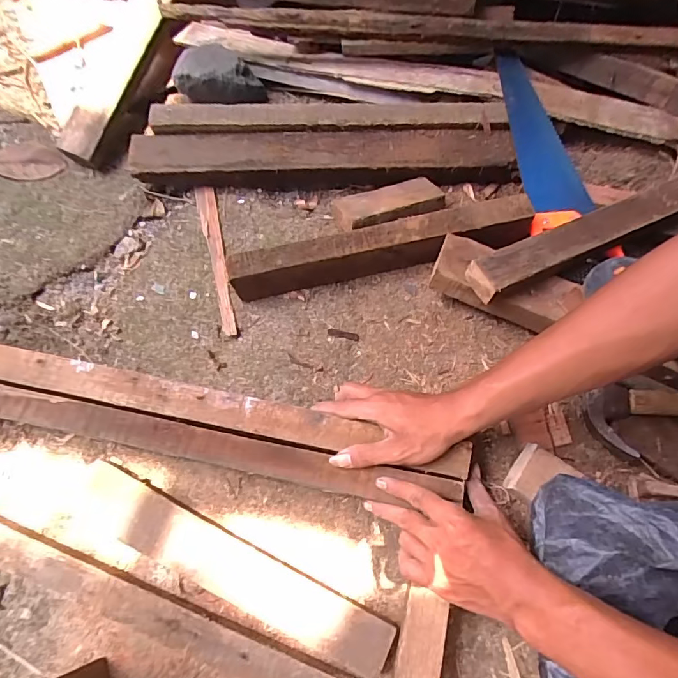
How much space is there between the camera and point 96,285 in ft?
2.152

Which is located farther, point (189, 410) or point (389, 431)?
point (189, 410)

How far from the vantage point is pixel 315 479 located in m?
0.447

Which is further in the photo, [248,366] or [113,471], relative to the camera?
[248,366]

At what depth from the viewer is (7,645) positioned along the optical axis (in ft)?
1.554

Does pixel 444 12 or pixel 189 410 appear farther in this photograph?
pixel 444 12

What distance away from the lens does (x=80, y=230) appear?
0.677 meters

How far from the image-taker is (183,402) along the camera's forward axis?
488mm

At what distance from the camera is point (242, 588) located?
440 millimetres

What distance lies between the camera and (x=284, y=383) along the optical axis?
0.550 metres

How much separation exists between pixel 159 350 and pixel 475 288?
0.393m

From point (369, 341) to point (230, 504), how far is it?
9.59 inches

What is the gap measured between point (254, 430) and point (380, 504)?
147 millimetres

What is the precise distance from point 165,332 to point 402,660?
0.447 m

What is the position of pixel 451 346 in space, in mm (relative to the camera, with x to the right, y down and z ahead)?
(144, 10, 550)

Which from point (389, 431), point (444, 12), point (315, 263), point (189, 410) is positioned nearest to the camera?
point (389, 431)

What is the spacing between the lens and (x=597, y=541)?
0.353m

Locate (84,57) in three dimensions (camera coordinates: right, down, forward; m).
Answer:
(-0.407, -0.458, 0.781)

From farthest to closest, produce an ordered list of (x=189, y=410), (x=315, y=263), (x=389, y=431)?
1. (x=315, y=263)
2. (x=189, y=410)
3. (x=389, y=431)

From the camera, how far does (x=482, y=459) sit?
49.5cm

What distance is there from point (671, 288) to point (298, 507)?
407 millimetres

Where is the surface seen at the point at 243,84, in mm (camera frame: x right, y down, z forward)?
(-138, -381, 689)

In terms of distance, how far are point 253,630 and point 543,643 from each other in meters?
0.274
